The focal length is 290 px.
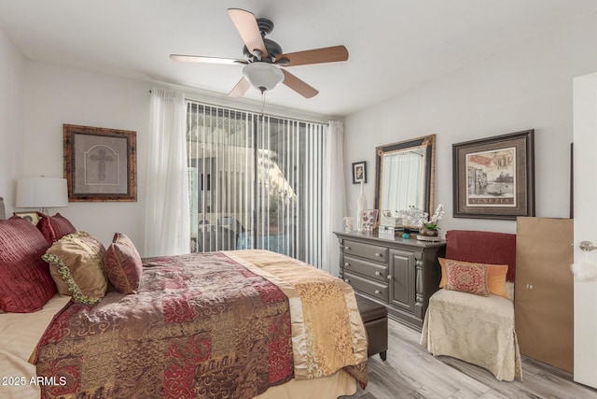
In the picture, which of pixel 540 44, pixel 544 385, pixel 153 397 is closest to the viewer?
pixel 153 397

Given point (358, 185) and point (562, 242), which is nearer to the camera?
point (562, 242)

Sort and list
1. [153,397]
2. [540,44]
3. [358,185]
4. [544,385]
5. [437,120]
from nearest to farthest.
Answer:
1. [153,397]
2. [544,385]
3. [540,44]
4. [437,120]
5. [358,185]

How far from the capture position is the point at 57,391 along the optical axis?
4.07 ft

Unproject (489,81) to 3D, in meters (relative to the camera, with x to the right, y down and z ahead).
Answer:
(1.86, -1.15, 2.83)

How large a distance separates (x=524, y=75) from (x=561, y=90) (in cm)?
33

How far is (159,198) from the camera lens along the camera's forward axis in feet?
10.9

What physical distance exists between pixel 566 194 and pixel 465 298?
1.16m

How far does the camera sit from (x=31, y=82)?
2.89m

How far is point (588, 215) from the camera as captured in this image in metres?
1.96

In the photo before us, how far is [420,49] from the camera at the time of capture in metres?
2.68

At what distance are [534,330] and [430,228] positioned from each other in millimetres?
1168

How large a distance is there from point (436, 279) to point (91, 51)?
399cm

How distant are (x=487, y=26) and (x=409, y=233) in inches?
86.3

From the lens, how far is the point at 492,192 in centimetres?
280

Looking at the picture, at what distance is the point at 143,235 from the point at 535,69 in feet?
13.9

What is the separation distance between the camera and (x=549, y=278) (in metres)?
2.28

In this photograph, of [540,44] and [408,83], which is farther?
[408,83]

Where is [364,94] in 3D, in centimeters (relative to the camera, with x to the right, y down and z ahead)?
(86, -137, 381)

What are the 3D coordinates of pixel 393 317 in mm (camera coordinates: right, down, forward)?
(1030, 1278, 3156)

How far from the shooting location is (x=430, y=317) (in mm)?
2471

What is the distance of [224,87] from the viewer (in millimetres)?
3568

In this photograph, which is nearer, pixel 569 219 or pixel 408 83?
pixel 569 219
